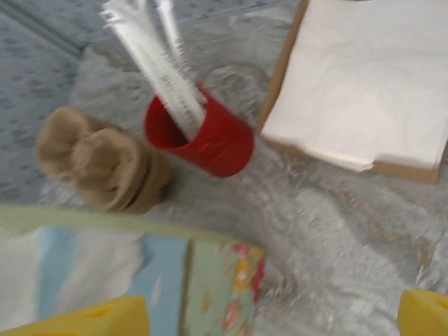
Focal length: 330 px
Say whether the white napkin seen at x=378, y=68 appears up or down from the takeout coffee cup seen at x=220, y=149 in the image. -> up
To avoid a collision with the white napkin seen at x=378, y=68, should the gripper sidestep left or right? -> left
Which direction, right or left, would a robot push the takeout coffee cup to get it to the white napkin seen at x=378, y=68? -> right
